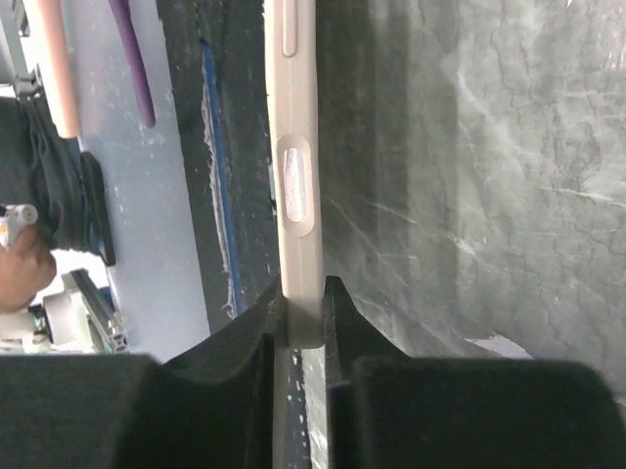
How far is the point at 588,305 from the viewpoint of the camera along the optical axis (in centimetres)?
10.4

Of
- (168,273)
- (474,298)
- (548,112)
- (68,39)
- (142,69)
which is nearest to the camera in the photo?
(548,112)

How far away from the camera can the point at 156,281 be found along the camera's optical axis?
0.437m

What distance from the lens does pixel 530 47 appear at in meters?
0.102

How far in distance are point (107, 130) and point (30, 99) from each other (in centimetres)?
56.3

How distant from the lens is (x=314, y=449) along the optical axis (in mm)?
242

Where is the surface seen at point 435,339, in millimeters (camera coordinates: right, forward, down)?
(43, 149, 37)

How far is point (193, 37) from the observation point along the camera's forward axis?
241 mm

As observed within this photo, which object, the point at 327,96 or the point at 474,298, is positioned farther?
the point at 327,96

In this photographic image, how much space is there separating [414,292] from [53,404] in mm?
133

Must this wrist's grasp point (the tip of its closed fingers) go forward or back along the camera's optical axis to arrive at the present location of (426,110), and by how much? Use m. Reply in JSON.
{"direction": "back", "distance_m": 0.019}

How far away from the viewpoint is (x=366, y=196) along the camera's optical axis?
162 mm

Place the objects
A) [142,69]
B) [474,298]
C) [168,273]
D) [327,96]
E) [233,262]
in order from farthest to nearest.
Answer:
[168,273] > [142,69] > [233,262] > [327,96] > [474,298]

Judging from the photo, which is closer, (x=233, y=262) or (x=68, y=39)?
(x=233, y=262)

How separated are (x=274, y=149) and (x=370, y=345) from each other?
5.5 centimetres

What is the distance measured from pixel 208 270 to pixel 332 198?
15.3 centimetres

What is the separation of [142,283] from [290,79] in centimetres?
44.5

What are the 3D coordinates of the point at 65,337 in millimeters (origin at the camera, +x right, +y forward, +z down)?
(-518, 896, 216)

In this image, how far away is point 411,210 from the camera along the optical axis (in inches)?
5.71

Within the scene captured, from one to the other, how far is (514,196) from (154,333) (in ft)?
1.562

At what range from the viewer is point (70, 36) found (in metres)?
0.506

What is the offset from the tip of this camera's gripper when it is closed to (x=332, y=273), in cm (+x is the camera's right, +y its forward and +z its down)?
(1.0, 4.2, -0.1)

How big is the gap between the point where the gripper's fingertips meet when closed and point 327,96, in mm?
75

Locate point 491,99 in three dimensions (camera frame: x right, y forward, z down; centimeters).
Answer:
(4.8, 11.3, -3.7)

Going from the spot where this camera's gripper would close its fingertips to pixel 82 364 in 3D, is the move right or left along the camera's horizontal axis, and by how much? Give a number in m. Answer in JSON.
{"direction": "left", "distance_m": 0.017}

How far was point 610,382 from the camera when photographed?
10.4 cm

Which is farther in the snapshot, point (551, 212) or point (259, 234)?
point (259, 234)
